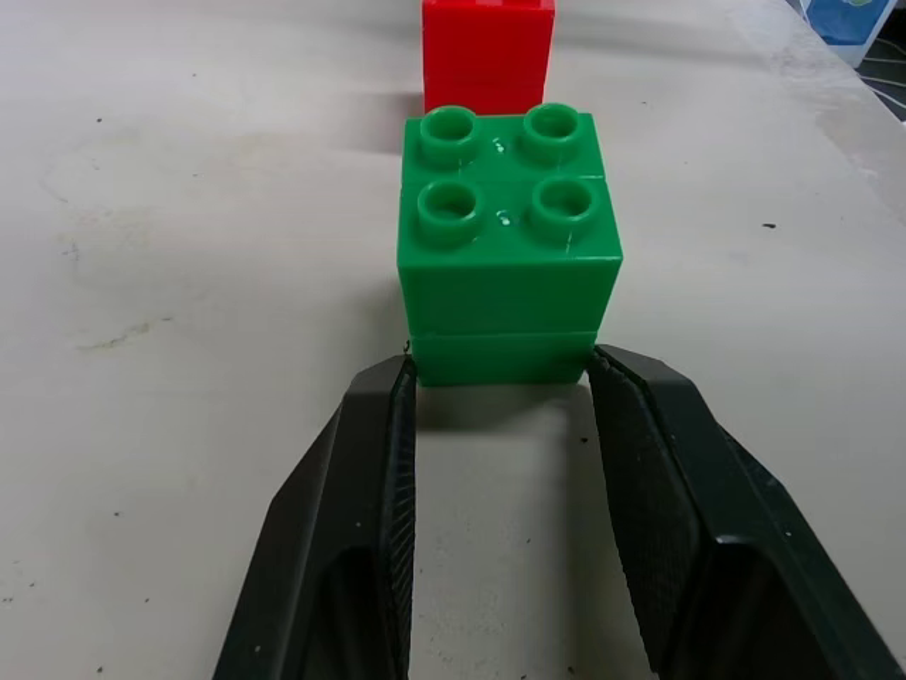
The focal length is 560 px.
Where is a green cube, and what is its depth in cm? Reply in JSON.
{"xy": [507, 247], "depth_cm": 8.5}
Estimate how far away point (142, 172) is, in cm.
14.6
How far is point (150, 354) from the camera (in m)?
0.11
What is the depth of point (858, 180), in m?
0.15
